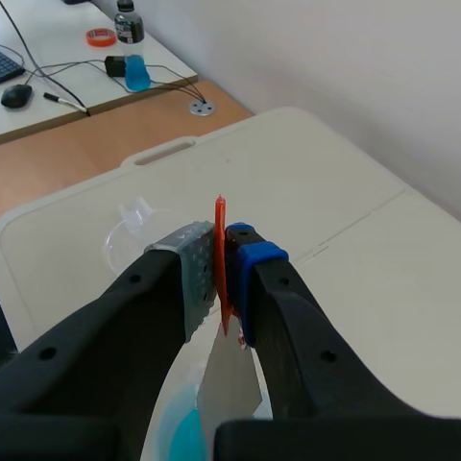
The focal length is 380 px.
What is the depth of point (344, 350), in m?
0.07
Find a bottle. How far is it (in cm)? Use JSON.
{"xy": [129, 23], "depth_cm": 92.0}
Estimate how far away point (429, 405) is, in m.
0.38
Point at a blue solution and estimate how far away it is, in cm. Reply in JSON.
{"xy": [137, 77], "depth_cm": 104.5}
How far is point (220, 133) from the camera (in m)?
0.62
